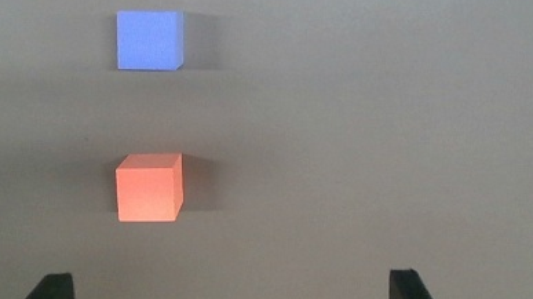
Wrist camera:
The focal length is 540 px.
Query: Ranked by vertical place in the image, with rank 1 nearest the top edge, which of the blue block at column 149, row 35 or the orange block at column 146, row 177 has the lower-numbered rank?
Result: the blue block
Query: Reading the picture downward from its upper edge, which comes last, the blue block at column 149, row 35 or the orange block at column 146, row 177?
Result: the orange block
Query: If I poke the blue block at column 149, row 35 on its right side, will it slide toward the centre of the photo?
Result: no
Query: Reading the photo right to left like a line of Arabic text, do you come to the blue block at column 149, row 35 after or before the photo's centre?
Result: after
